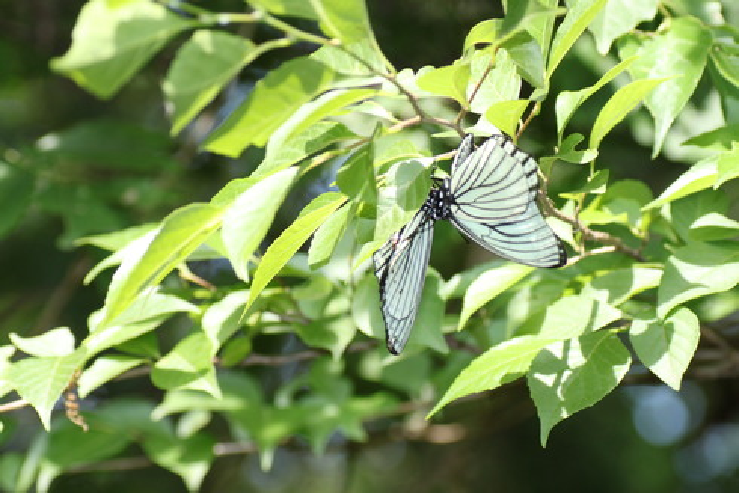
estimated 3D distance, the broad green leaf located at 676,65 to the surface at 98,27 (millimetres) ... 199
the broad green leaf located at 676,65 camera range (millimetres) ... 404
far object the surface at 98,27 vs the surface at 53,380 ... surface at 53,380
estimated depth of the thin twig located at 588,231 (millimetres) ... 381
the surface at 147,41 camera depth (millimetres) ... 274
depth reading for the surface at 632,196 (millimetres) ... 427
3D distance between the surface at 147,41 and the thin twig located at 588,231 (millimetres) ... 156
